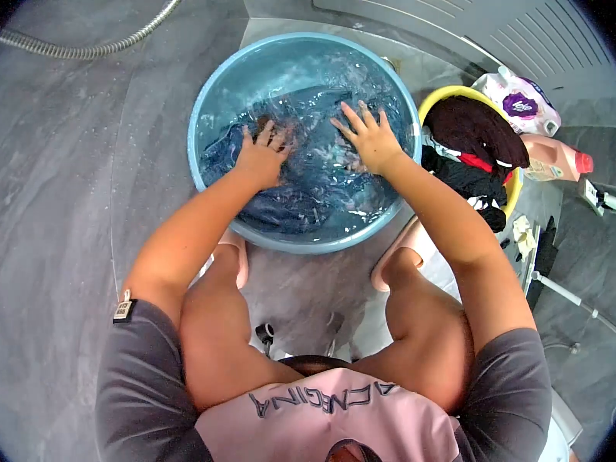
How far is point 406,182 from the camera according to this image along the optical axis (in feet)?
1.155

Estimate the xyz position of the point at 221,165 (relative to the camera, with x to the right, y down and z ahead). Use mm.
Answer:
(-163, -127, 421)

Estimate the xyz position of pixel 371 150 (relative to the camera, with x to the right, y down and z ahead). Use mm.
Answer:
(117, -147, 408)

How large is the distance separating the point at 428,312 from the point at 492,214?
365 millimetres

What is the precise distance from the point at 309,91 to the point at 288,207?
0.236m

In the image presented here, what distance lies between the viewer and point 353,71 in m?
0.392

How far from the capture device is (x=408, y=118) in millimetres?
411

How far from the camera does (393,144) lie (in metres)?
0.391

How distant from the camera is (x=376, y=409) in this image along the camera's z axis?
16.9 centimetres

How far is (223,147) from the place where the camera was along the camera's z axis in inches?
16.38

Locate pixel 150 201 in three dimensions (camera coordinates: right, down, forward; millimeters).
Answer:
(-269, -54, 340)

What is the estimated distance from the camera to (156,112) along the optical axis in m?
0.289

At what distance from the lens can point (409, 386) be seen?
0.187 meters

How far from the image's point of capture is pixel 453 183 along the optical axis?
471 mm
